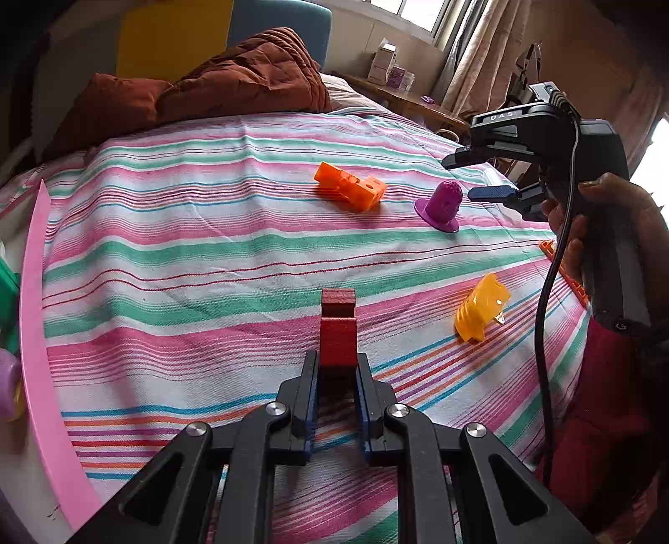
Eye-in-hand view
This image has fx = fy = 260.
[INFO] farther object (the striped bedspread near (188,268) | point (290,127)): Point (290,127)
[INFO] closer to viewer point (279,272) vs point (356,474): Point (356,474)
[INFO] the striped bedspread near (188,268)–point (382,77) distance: 1187 mm
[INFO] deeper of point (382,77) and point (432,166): Point (382,77)
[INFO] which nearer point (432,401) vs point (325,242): Point (432,401)
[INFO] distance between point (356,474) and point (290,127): 387 mm
